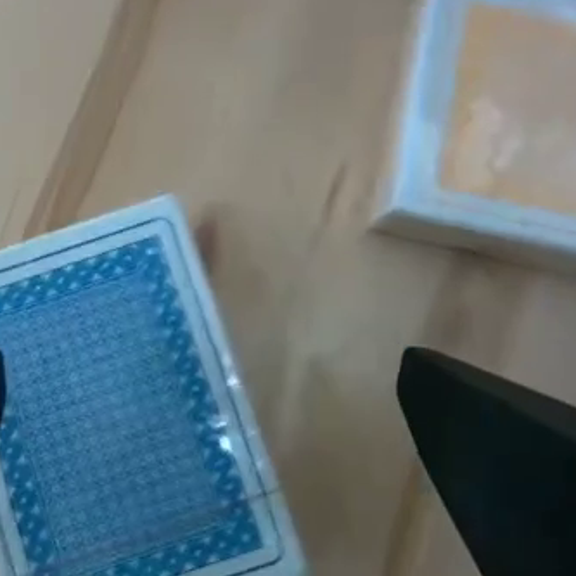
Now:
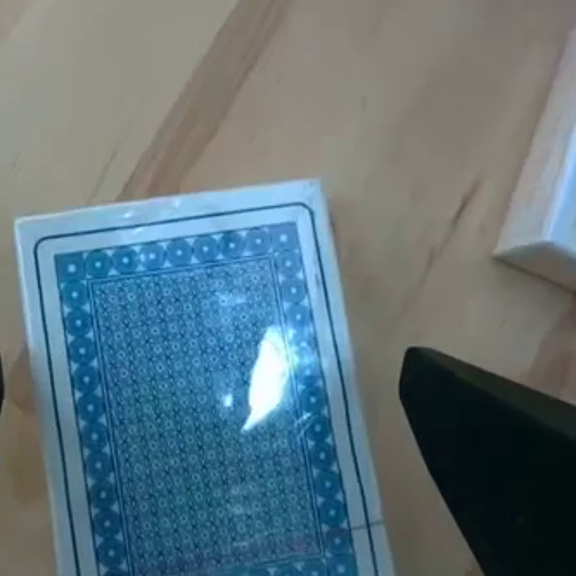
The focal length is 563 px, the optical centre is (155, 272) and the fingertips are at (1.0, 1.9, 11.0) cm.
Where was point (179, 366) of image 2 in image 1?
[74, 378]
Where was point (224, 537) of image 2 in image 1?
[135, 522]
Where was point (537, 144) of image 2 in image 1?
[389, 120]
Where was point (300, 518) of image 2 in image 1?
[201, 495]
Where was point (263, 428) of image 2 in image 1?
[156, 420]
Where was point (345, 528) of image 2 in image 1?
[243, 499]
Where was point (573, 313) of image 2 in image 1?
[457, 270]
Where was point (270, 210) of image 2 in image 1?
[134, 229]
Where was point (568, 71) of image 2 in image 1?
[405, 49]
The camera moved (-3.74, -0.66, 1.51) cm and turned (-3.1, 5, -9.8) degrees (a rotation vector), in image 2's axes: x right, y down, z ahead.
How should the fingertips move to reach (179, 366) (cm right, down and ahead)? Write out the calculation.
In image 1: (74, 378)
Lens distortion: small
Without the rotation = (74, 378) rotated by (3.1, -5, 9.8) degrees = (10, 329)
Parallax in x = 10 − 179 = -169 px
Pixels from centre = 10 − 155 = -145 px
Depth = (focal length × move right − pixels from centre × move ahead) / parallax = (563 × (-3.74) − (-145) × 1.51) / (-169) = (-2105.62 − (-218.95)) / (-169) = -1886.67 / (-169) = 11.2 cm
Right of the camera = (x − centre x) × depth / focal length = (179 − 155) × 11.2 / 563 = 0.5 cm
Down from the camera = (y − centre y) × depth / focal length = (366 − 272) × 11.2 / 563 = 1.9 cm
From the fingertips = (right, down, depth) − fingertips = (0.5, 1.9, 11.2) − (1.0, 1.9, 11.0) = (-0.5, 0.0, 0.2) cm
Between the fingers? yes
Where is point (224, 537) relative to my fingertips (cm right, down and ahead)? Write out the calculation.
In image 1: (135, 522)
Lens distortion: small
Without the rotation = (135, 522) rotated by (3.1, -5, 9.8) degrees = (47, 478)
Parallax in x = 47 − 224 = -177 px
Pixels from centre = 47 − 155 = -108 px
Depth = (focal length × move right − pixels from centre × move ahead) / parallax = (563 × (-3.74) − (-108) × 1.51) / (-177) = (-2105.62 − (-163.08)) / (-177) = -1942.54 / (-177) = 11.0 cm
Right of the camera = (x − centre x) × depth / focal length = (224 − 155) × 11.0 / 563 = 1.3 cm
Down from the camera = (y − centre y) × depth / focal length = (537 − 272) × 11.0 / 563 = 5.2 cm
From the fingertips = (right, down, depth) − fingertips = (1.3, 5.2, 11.0) − (1.0, 1.9, 11.0) = (0.3, 3.3, 0.0) cm
Between the fingers? no
